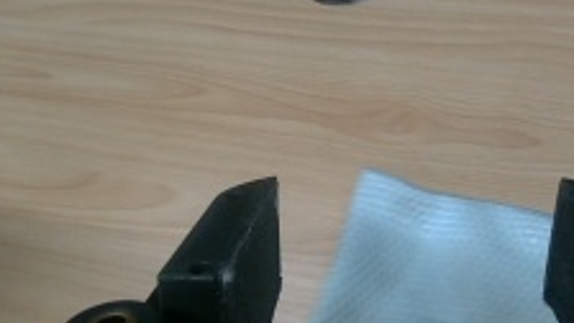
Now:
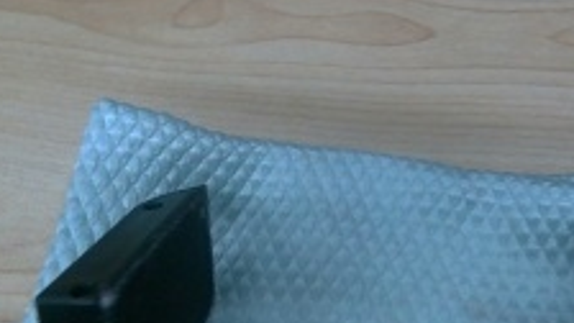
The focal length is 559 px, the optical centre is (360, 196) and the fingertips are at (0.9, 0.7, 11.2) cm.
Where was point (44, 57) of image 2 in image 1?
[317, 146]
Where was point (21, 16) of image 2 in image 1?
[304, 123]
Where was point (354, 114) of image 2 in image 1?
[491, 184]
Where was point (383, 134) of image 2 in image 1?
[504, 195]
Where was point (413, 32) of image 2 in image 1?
[527, 140]
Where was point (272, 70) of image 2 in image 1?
[444, 158]
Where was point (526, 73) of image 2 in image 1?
out of view
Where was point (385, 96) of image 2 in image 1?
[509, 175]
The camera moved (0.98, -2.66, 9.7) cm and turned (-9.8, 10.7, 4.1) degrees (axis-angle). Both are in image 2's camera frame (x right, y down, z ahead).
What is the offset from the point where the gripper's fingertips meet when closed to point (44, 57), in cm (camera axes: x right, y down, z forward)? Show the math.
Same point in image 1: (317, 146)
Lens distortion: small
Without the rotation = (317, 146) rotated by (9.8, -10.7, -4.1) degrees = (199, 51)
Parallax in x = 199 - 44 = 155 px
Pixels from centre = 199 - 360 = -161 px
Depth = (focal length · move right - pixels from centre · move ahead) / parallax = (559 · 0.98 - (-161) · 9.7) / 155 = (547.82 - (-1561.7)) / 155 = 2109.52 / 155 = 13.6 cm
Right of the camera = (x - centre x) · depth / focal length = (44 - 360) · 13.6 / 559 = -7.7 cm
Down from the camera = (y - centre y) · depth / focal length = (57 - 196) · 13.6 / 559 = -3.4 cm
From the fingertips = (right, down, depth) - fingertips = (-7.7, -3.4, 13.6) - (0.9, 0.7, 11.2) = (-8.6, -4.1, 2.4) cm
Is that point where the fingertips would close? no
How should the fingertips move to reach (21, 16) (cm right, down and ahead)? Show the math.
Same point in image 1: (304, 123)
Lens distortion: small
Without the rotation = (304, 123) rotated by (9.8, -10.7, -4.1) degrees = (182, 26)
Parallax in x = 182 - 21 = 161 px
Pixels from centre = 182 - 360 = -178 px
Depth = (focal length · move right - pixels from centre · move ahead) / parallax = (559 · 0.98 - (-178) · 9.7) / 161 = (547.82 - (-1726.6)) / 161 = 2274.42 / 161 = 14.1 cm
Right of the camera = (x - centre x) · depth / focal length = (21 - 360) · 14.1 / 559 = -8.6 cm
Down from the camera = (y - centre y) · depth / focal length = (16 - 196) · 14.1 / 559 = -4.5 cm
From the fingertips = (right, down, depth) - fingertips = (-8.6, -4.5, 14.1) - (0.9, 0.7, 11.2) = (-9.5, -5.2, 2.9) cm
Is that point where the fingertips would close? no
